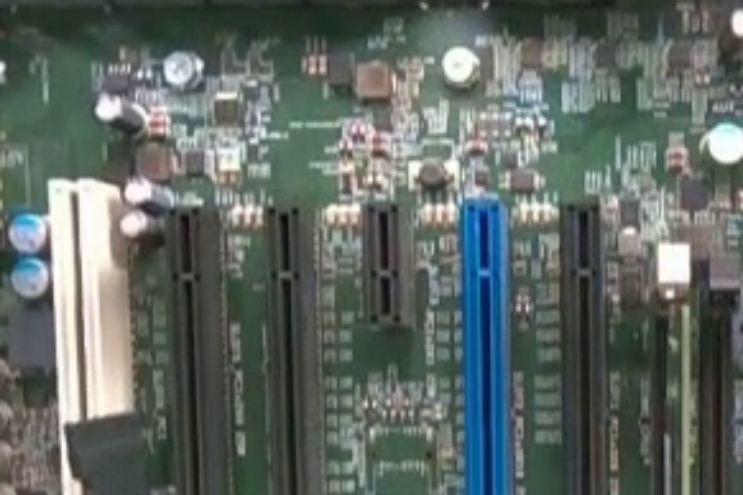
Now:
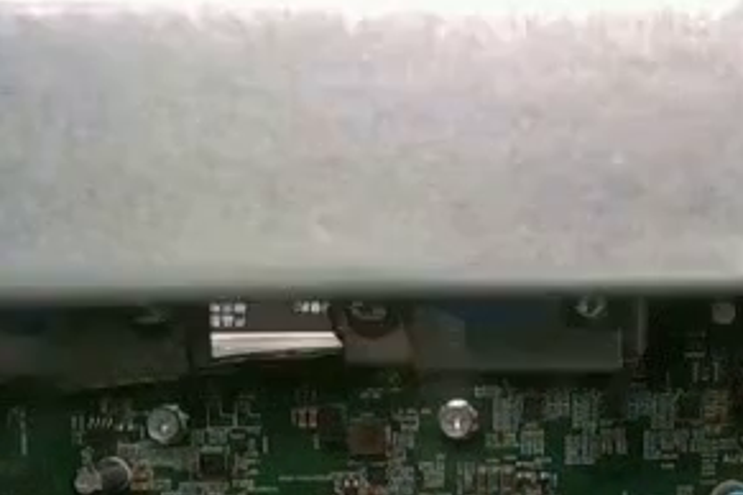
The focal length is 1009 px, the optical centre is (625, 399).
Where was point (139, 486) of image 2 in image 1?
[156, 130]
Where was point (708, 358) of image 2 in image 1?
[698, 9]
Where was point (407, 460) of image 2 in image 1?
[411, 107]
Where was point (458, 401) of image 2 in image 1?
[460, 49]
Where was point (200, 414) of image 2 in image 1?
[215, 63]
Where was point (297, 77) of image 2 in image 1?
out of view
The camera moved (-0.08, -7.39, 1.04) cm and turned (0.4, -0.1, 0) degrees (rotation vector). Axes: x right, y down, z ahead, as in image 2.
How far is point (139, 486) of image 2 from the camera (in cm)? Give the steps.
Match in image 1: (156, 130)
Lens distortion: small
Corrected for the turn = (156, 130) rotated by (-0.4, 0.1, 0) degrees = (159, 138)
Shift in y = 138 − 486 = -348 px
Pixels from centre = 138 − 399 = -261 px
Depth = (focal length × move down − pixels from centre × move ahead) ÷ shift = (1009 × (-7.39) − (-261) × 1.04) ÷ (-348) = (-7456.51 − (-271.44)) ÷ (-348) = -7185.07 ÷ (-348) = 20.6 cm
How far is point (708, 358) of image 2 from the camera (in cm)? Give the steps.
Match in image 1: (698, 9)
Lens distortion: small
Corrected for the turn = (698, 9) rotated by (-0.4, 0.1, 0) degrees = (700, 17)
Shift in y = 17 − 358 = -341 px
Pixels from centre = 17 − 399 = -382 px
Depth = (focal length × move down − pixels from centre × move ahead) ÷ shift = (1009 × (-7.39) − (-382) × 1.04) ÷ (-341) = (-7456.51 − (-397.28)) ÷ (-341) = -7059.23 ÷ (-341) = 20.7 cm
